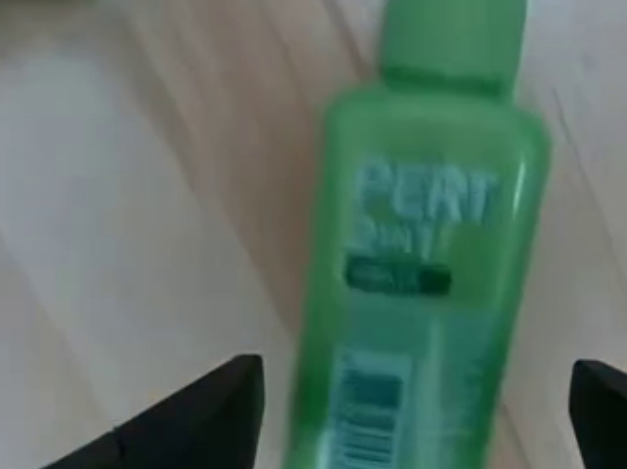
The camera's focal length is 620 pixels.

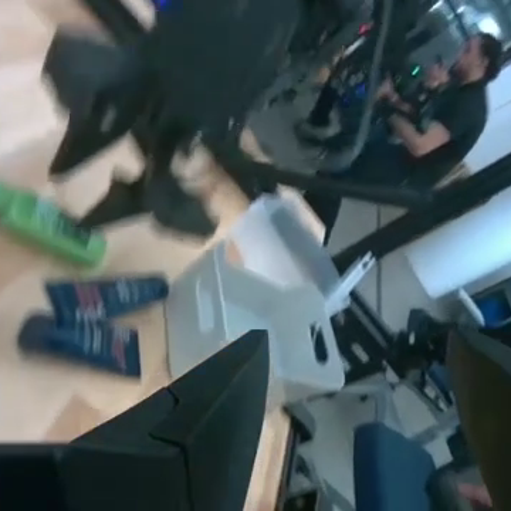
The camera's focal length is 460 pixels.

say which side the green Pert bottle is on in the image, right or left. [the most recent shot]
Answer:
left
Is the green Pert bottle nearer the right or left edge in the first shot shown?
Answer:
right
